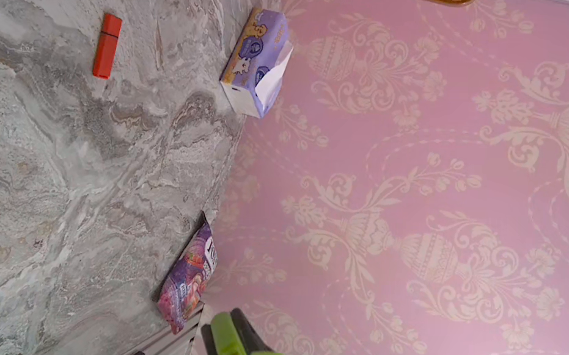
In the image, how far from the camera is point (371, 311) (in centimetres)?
77.8

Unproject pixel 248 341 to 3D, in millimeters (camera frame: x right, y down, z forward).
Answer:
(-15, 62, 168)

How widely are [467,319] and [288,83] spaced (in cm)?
52.0

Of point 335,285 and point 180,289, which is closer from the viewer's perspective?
point 180,289

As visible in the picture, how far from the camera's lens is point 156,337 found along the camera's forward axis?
27.00 inches

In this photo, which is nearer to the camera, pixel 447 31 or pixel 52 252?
pixel 52 252

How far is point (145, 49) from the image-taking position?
43.7 centimetres

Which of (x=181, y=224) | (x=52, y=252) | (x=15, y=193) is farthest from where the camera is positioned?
(x=181, y=224)

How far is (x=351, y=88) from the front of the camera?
787 mm

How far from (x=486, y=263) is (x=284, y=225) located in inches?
14.37

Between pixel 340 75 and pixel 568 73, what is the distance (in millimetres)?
377

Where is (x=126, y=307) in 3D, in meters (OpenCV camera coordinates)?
(-0.219, 0.168, 0.565)

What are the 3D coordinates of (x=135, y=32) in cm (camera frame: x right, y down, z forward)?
(-15.4, -14.1, 41.6)

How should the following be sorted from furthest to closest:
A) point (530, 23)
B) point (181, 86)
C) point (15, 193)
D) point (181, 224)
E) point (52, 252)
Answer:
point (530, 23) > point (181, 224) > point (181, 86) > point (52, 252) > point (15, 193)

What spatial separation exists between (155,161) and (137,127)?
66 millimetres

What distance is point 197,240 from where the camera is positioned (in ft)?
2.253

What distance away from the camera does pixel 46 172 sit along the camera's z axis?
362mm

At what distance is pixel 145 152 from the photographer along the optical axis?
1.626ft

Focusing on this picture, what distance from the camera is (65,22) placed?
0.330 meters

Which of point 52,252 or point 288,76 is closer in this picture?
point 52,252

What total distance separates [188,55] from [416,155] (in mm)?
448

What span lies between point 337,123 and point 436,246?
0.276m

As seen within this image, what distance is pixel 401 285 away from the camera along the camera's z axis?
765 mm
